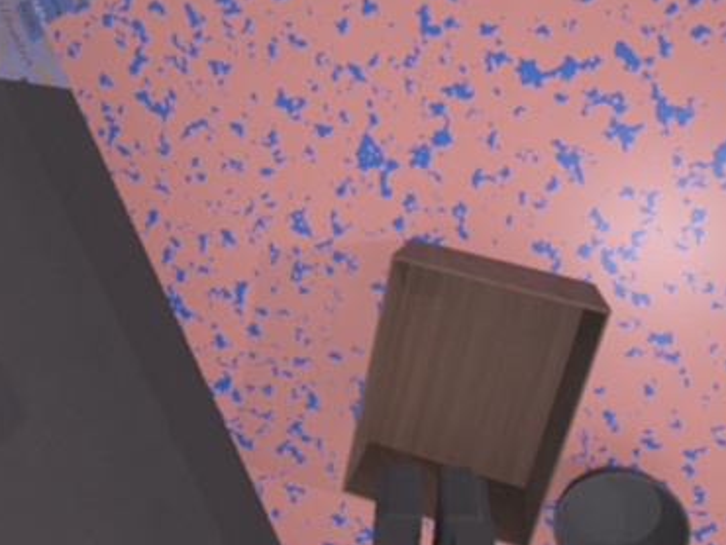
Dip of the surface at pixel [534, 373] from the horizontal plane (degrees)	0 deg
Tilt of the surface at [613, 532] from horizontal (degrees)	0 deg
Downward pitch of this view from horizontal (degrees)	71 deg
